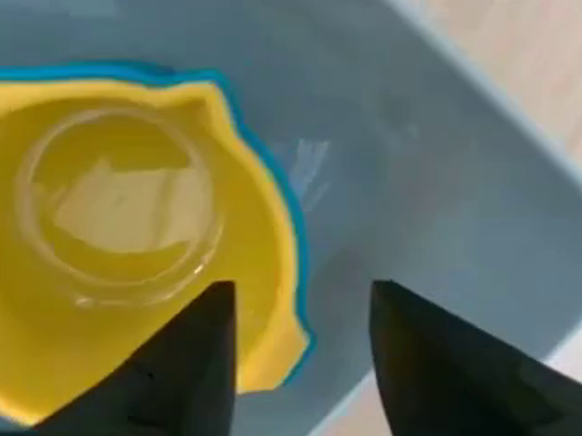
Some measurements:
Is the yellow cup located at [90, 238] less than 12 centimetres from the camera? Nope.
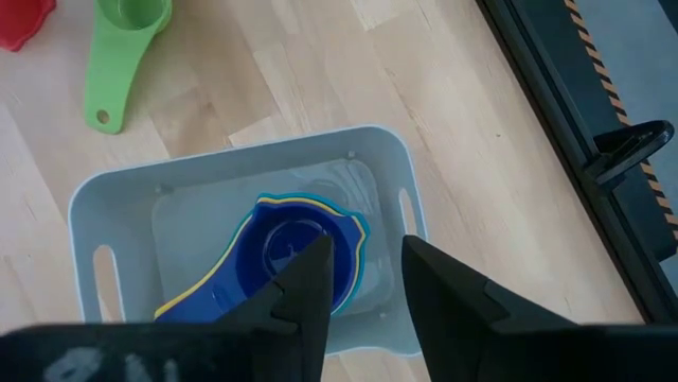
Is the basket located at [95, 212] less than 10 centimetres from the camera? Nope.
